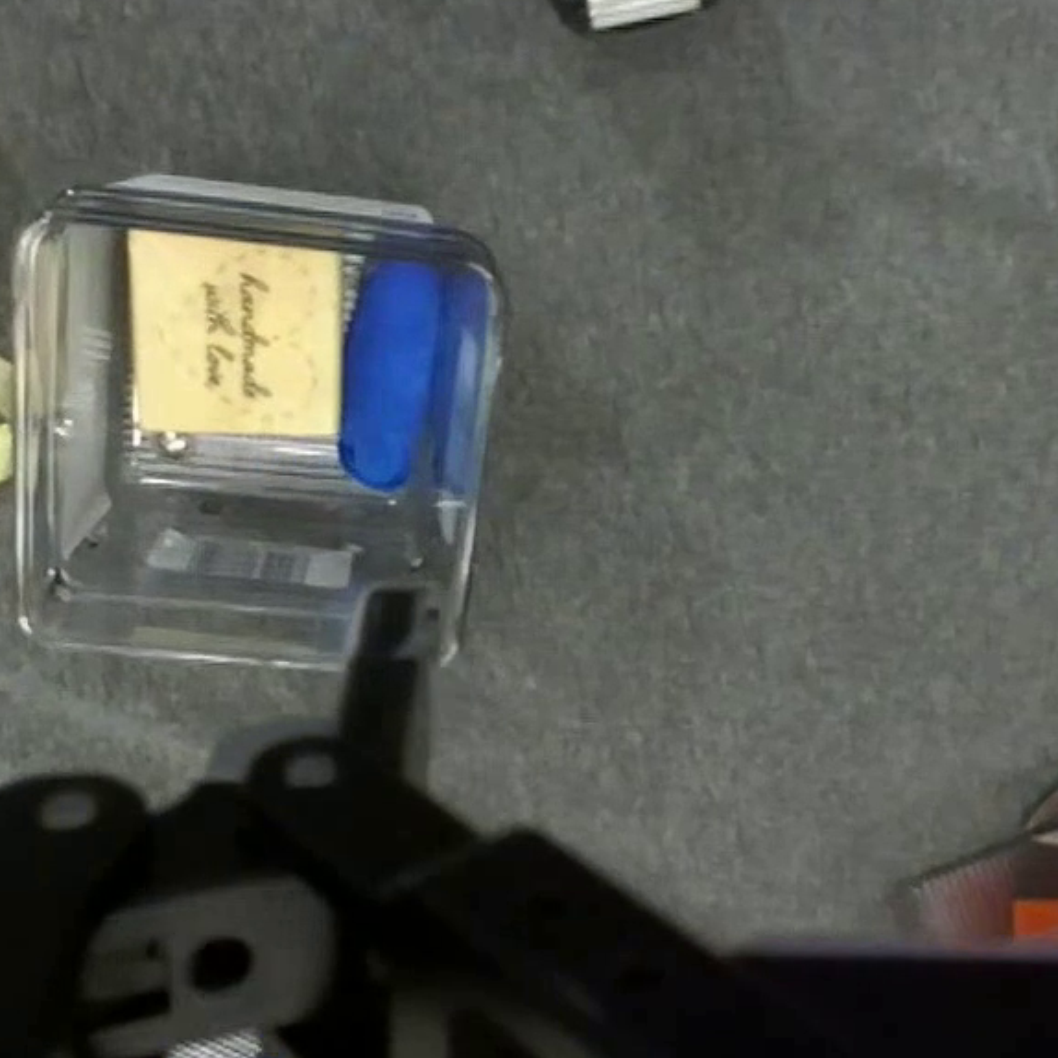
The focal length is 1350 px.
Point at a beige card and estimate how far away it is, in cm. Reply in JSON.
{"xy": [235, 301], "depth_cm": 32.9}
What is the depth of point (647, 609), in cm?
43.2
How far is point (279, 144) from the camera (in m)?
0.365
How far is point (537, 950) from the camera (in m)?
0.086
